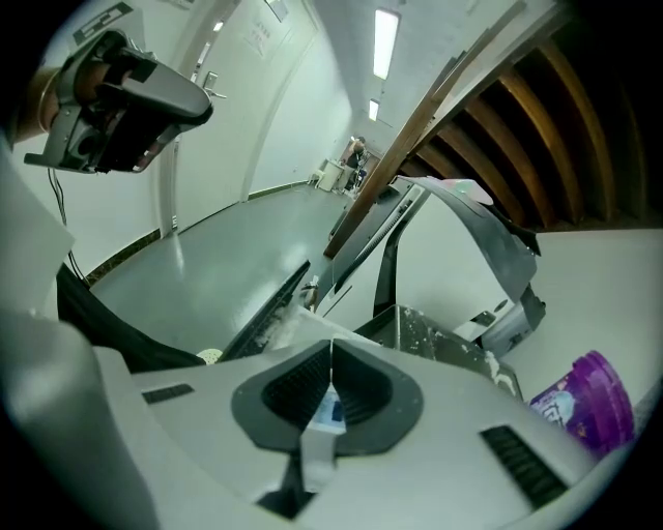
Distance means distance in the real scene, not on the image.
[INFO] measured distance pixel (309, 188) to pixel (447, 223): 3.52 meters.
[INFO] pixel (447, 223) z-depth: 0.33 meters.
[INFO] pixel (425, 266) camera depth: 0.37 meters.
